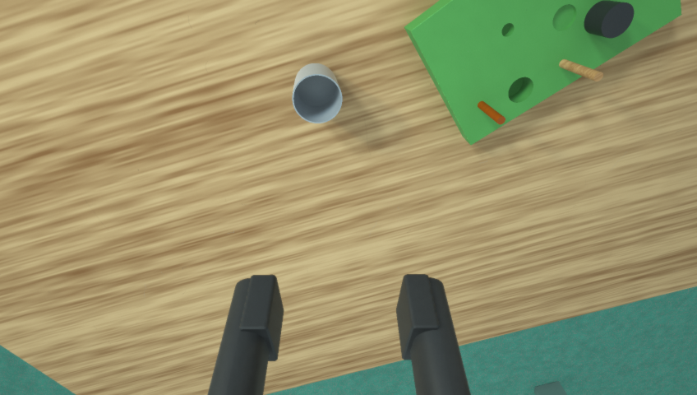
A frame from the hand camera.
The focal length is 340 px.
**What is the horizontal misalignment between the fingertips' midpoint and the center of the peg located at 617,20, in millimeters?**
233 mm

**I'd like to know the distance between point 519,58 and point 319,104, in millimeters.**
171 mm

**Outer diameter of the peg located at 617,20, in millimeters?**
24 mm

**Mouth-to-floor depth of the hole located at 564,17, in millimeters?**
3 mm

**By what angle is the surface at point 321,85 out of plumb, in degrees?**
90°

